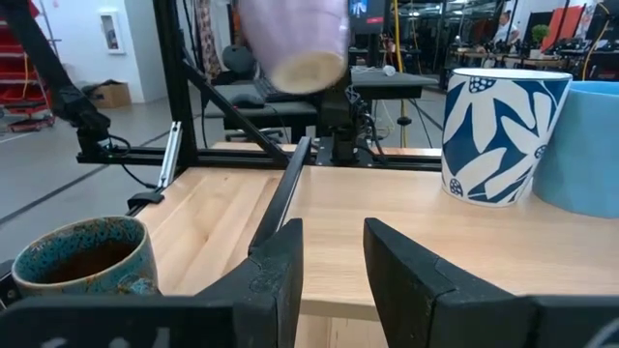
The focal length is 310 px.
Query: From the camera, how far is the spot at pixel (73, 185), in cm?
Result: The z-distance from the camera to the spot at pixel (73, 185) is 245.8 centimeters.
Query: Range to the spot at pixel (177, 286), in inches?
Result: The range from the camera to the spot at pixel (177, 286) is 15.1 inches.
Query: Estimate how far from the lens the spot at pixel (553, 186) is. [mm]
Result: The spot at pixel (553, 186) lies at roughly 268 millimeters from the camera.
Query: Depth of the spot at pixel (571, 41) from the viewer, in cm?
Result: Looking through the camera, the spot at pixel (571, 41) is about 335.6 centimeters away.
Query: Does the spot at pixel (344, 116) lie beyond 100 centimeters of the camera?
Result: No.
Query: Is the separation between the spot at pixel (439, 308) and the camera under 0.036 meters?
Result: No.
